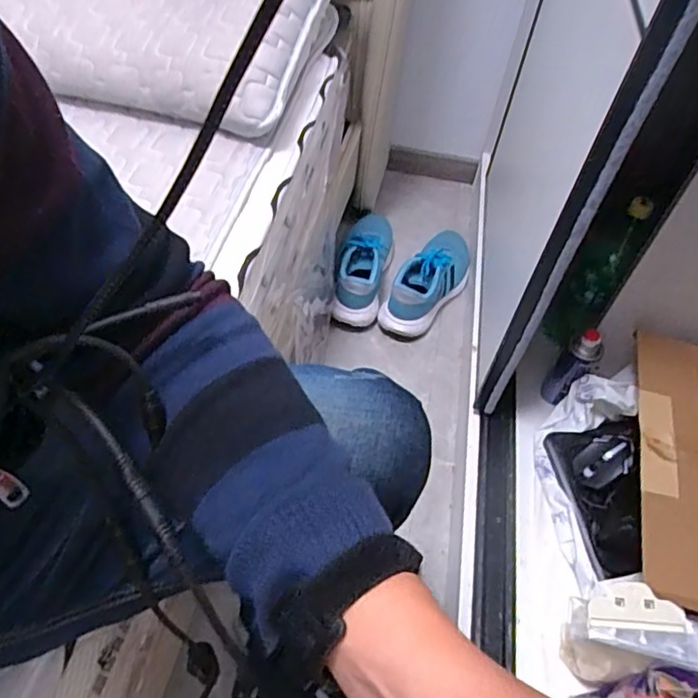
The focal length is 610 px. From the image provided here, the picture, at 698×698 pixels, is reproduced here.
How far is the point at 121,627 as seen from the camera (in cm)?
46.9

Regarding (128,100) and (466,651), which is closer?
(466,651)

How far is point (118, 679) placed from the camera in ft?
1.549

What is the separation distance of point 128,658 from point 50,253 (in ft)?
1.197

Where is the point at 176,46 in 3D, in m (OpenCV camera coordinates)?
(-0.228, -0.399, 0.783)

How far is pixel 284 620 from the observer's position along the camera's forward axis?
284 millimetres

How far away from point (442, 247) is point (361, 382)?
91.0 cm

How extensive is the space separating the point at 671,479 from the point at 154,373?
716mm

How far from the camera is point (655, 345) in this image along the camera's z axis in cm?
93.6

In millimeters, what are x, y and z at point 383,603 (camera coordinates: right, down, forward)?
(15, 112, 270)

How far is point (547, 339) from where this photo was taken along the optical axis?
105.4 centimetres

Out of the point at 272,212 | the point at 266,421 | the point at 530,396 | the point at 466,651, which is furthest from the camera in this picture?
the point at 530,396

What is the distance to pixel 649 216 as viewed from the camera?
870 millimetres

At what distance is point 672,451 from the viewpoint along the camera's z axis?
0.821m

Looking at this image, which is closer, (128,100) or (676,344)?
(128,100)

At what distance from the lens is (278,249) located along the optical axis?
0.752m

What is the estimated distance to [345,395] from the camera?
16.99 inches

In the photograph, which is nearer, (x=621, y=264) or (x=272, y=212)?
(x=272, y=212)

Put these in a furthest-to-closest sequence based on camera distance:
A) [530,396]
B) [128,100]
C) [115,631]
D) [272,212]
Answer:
[530,396] > [128,100] > [272,212] > [115,631]

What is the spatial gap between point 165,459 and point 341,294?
89.4 centimetres

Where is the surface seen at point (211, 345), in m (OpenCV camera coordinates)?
(-0.079, -0.002, 0.343)

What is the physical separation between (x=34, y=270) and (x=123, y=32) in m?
0.641
